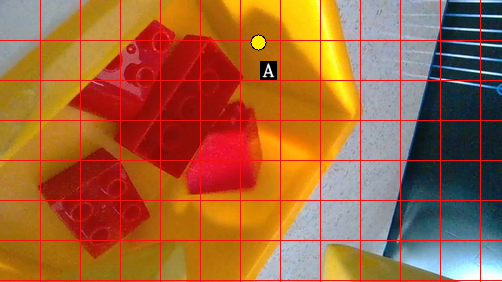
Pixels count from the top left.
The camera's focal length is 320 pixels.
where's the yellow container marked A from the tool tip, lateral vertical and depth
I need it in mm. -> 1 mm to the right, 44 mm up, 98 mm forward
